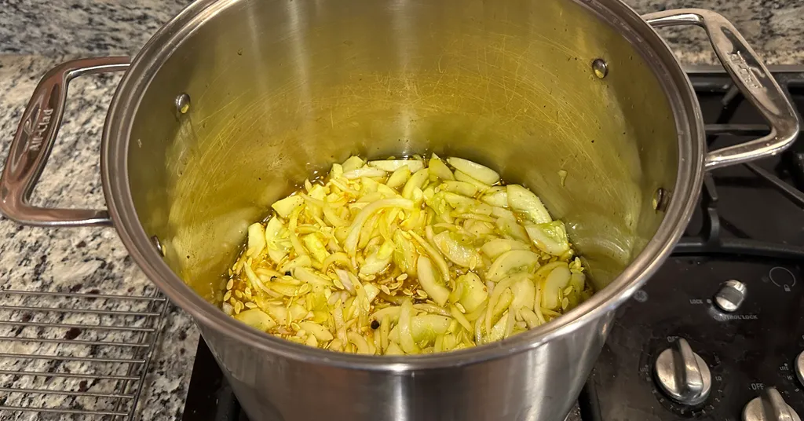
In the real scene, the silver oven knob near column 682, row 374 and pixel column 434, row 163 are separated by 28.8 cm, point to point.
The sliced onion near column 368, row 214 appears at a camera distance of 69.4 cm.
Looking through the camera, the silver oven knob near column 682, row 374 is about 55.1 cm away.
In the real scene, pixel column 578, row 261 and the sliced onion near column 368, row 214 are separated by 17.6 cm, point to point.
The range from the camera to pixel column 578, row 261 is 68.6 cm.
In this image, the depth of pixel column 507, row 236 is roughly 70.1 cm.
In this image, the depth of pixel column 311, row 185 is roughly 75.0 cm.
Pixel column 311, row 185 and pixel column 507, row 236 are 18.1 cm apart.
